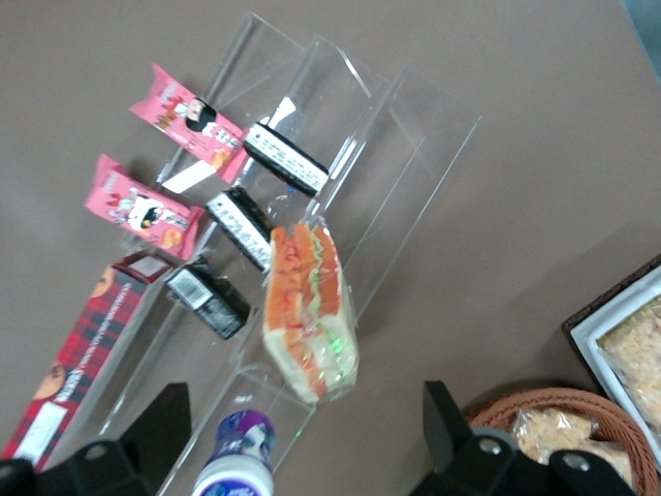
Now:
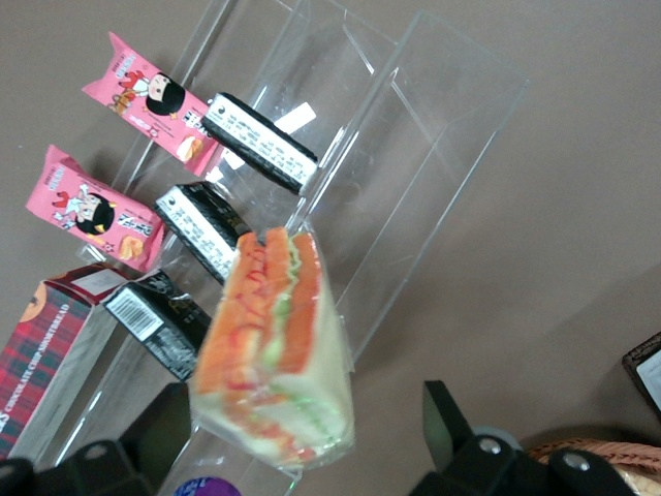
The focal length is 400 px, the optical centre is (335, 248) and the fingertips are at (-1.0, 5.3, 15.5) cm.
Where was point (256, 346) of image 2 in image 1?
[302, 302]
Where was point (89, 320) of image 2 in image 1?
[145, 295]
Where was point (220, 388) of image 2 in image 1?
[283, 326]
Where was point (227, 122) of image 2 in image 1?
[262, 144]
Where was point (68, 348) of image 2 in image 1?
[129, 318]
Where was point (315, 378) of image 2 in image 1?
[342, 319]
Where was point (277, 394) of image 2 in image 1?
[319, 329]
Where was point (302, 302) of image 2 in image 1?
[327, 274]
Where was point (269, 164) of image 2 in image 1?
[292, 176]
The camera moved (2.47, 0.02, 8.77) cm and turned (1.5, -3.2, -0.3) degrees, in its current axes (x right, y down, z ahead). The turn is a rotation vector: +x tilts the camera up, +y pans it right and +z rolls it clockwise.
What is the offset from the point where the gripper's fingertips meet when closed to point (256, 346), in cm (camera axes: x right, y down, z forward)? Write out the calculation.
Match in image 1: (302, 302)
Lens distortion: small
With the camera's turn undone = (302, 302) rotated by (-1.5, 3.2, 0.3) degrees = (324, 312)
Disparity in x = 324 - 256 = 68 px
Pixels from centre = 324 - 335 = -11 px
Depth = (focal length · move right - pixels from centre · move ahead) / disparity = (400 · 2.47 - (-11) · 8.77) / 68 = (988 - (-96.47)) / 68 = 1084.47 / 68 = 15.9 cm
Right of the camera = (x - centre x) · depth / focal length = (256 - 335) · 15.9 / 400 = -3.1 cm
Down from the camera = (y - centre y) · depth / focal length = (346 - 248) · 15.9 / 400 = 3.9 cm
Offset = (right, down, depth) - fingertips = (-3.1, 3.9, 15.9) - (-1.0, 5.3, 15.5) = (-2.1, -1.4, 0.4) cm
Between the fingers? maybe
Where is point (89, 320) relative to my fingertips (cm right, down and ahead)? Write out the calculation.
Match in image 1: (145, 295)
Lens distortion: small
With the camera's turn undone = (145, 295) rotated by (-1.5, 3.2, 0.3) degrees = (171, 303)
Disparity in x = 171 - 89 = 82 px
Pixels from centre = 171 - 335 = -164 px
Depth = (focal length · move right - pixels from centre · move ahead) / disparity = (400 · 2.47 - (-164) · 8.77) / 82 = (988 - (-1438.28)) / 82 = 2426.28 / 82 = 29.6 cm
Right of the camera ≈ -18.4 cm
Down from the camera ≈ 5.4 cm
Offset = (right, down, depth) - fingertips = (-18.4, 5.4, 29.6) - (-1.0, 5.3, 15.5) = (-17.4, 0.1, 14.1) cm
Between the fingers? no
